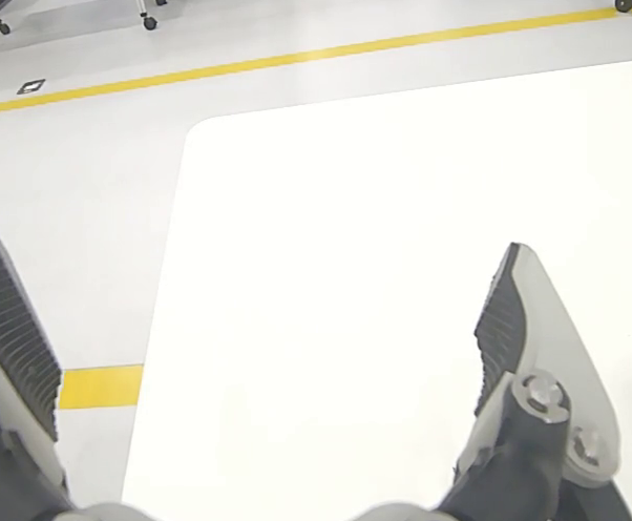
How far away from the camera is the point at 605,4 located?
2095 millimetres

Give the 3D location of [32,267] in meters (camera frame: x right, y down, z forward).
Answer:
(-0.848, 0.024, 1.423)

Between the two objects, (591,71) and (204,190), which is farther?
(591,71)

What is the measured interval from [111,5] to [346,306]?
10.591 ft

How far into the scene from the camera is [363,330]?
337mm

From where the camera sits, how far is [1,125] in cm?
202.4

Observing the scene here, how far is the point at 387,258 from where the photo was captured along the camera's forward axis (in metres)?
0.37

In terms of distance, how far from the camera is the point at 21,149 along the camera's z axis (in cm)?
188.1

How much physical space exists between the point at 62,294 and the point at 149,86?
45.08 inches

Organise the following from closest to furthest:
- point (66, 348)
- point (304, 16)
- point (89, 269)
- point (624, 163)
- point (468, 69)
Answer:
point (624, 163), point (66, 348), point (89, 269), point (468, 69), point (304, 16)

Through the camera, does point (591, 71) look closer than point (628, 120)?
No

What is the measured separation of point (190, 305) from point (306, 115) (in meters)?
0.24

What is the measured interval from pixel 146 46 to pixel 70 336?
1.74 metres

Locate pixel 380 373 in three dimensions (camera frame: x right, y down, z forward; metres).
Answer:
(0.039, 0.068, 0.317)

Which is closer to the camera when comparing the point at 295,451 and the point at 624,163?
the point at 295,451

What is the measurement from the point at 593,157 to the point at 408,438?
281 millimetres

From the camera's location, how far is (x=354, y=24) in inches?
89.34

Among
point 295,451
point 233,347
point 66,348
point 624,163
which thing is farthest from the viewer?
point 66,348

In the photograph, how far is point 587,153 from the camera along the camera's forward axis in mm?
421

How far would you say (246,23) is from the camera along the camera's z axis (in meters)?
2.42

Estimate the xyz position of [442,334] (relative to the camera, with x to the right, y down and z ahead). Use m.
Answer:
(0.080, 0.046, 0.331)

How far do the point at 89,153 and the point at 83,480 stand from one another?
1231mm

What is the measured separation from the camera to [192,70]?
215.3cm
